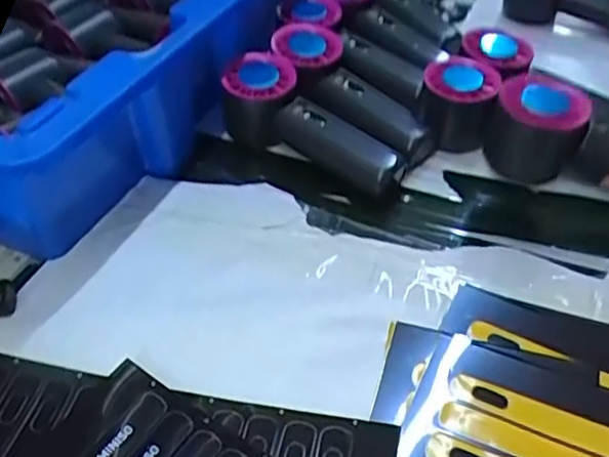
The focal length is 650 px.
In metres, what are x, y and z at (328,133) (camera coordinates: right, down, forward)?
(0.017, -0.069, 0.470)

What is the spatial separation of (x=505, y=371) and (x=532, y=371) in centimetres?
1.5

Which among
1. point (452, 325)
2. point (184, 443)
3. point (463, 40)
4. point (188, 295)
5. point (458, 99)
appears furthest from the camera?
point (463, 40)

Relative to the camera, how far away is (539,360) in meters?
0.366

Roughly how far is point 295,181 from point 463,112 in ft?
0.436

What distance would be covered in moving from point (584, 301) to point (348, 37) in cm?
28.7

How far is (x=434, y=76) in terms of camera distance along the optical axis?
0.484 m

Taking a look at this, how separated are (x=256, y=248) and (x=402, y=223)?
0.335 ft

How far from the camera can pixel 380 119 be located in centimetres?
49.1

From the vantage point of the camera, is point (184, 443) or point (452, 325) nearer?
point (184, 443)

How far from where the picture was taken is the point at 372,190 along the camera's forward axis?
46.0 cm

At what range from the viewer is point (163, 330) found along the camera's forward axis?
41.2cm

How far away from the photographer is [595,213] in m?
0.498

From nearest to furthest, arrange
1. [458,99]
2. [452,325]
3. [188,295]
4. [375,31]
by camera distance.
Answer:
[452,325] < [188,295] < [458,99] < [375,31]

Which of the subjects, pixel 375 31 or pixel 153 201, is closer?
pixel 153 201

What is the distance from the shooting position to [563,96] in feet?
1.386

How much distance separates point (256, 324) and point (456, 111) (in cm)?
21.2

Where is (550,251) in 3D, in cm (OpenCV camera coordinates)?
(16.3, 1.5, 43.0)

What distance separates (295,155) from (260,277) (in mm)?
113

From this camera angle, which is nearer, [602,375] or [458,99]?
[602,375]

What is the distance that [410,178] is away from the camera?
1.567 ft

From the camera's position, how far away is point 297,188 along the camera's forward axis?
493 mm

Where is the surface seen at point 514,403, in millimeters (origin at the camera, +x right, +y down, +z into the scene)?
(113, 94, 349)
